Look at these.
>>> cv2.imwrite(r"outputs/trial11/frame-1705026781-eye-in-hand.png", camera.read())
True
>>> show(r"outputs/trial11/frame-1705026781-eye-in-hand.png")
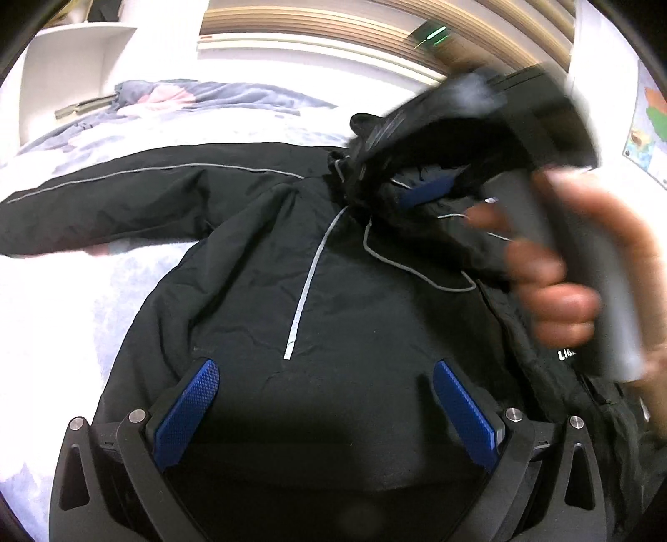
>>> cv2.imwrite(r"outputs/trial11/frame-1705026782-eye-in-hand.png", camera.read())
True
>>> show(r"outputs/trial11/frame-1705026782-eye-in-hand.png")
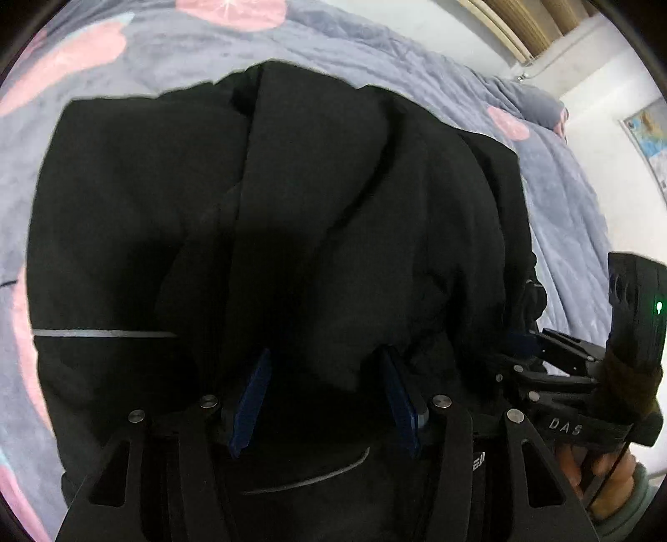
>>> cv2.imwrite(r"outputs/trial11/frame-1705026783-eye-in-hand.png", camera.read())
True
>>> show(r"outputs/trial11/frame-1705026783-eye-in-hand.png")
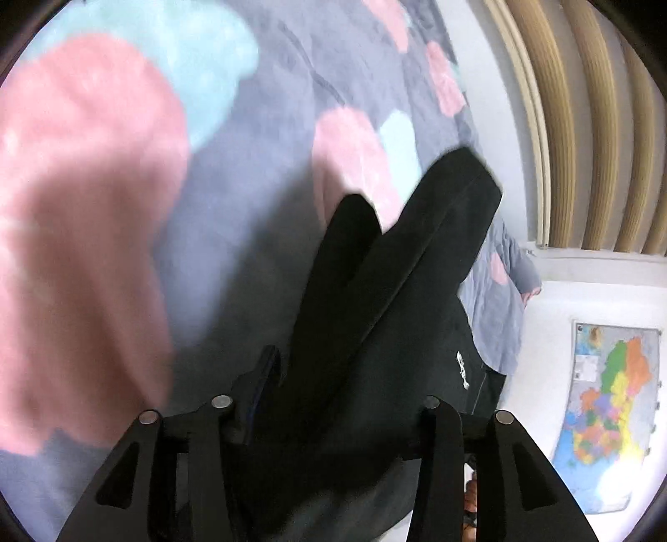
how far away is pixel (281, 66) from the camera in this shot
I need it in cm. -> Roughly 15.7 cm
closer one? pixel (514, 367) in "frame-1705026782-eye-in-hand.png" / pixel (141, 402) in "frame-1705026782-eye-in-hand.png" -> Pixel (141, 402) in "frame-1705026782-eye-in-hand.png"
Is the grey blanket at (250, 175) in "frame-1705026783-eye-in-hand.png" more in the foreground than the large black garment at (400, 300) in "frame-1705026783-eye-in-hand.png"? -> No
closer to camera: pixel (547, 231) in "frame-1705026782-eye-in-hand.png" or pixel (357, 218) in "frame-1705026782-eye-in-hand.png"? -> Pixel (357, 218) in "frame-1705026782-eye-in-hand.png"
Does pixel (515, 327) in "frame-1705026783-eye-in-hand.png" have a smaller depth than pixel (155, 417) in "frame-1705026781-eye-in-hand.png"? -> No
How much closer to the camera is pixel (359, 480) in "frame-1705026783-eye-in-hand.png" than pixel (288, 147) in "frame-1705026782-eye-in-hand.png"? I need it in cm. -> 2.9 cm
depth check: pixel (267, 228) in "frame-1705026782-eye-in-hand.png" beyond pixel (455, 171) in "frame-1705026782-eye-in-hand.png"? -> No
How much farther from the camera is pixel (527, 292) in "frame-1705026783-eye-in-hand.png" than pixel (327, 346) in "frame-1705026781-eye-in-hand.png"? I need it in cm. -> 70.2 cm
